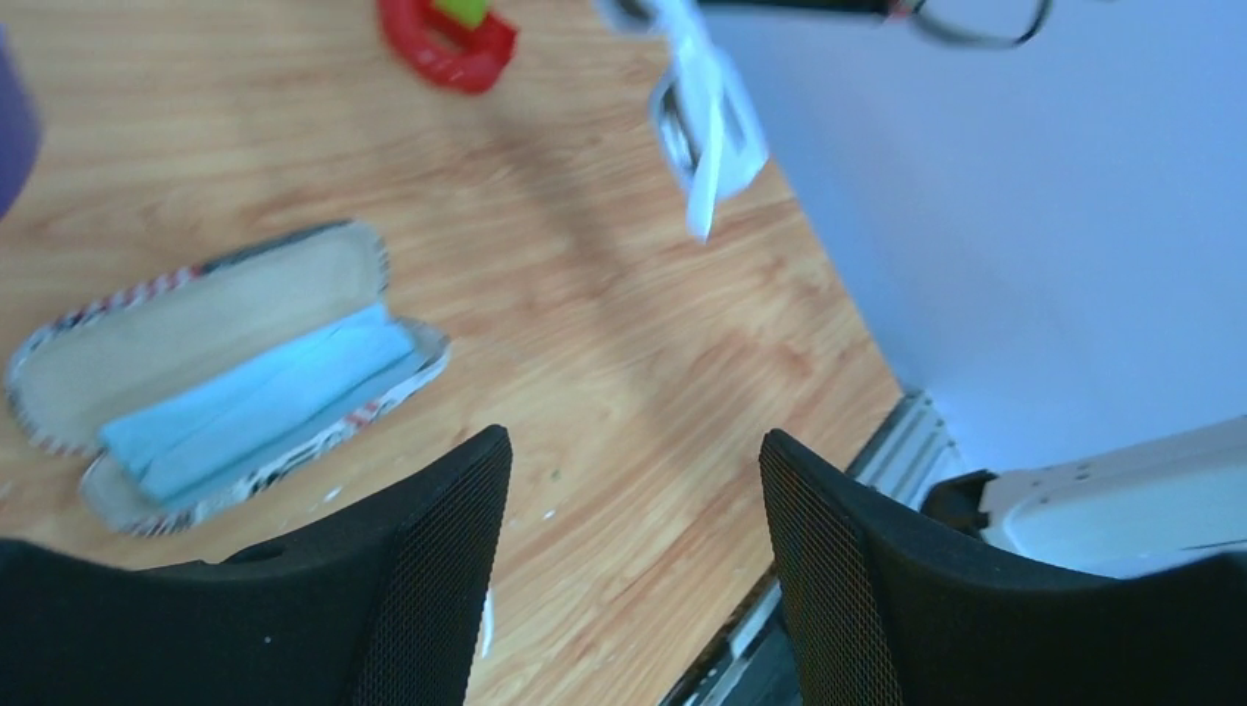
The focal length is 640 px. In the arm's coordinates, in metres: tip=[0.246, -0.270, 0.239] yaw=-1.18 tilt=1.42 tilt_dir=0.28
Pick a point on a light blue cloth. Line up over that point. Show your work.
Light blue cloth: pixel (196, 440)
Going straight down, the gripper lands at: (349, 574)
Gap right in the image ≈ -0.080 m
Gap up in the image ≈ 0.042 m
Image right, in the arm's axes = (cos(yaw), sin(yaw)) = (cos(-1.18), sin(-1.18)) = (0.381, -0.925)
Image up, in the arm's axes = (-sin(yaw), cos(yaw)) = (0.925, 0.381)
Move = gap right × image right + gap up × image up = -0.080 × (0.381, -0.925) + 0.042 × (0.925, 0.381) = (0.008, 0.090) m
New position = tip + move = (0.246, -0.270) + (0.008, 0.090) = (0.254, -0.180) m
Length of the move = √(0.008² + 0.090²) = 0.090 m
Lined up to begin with (within 0.02 m)? 0.090 ≥ 0.02, so no
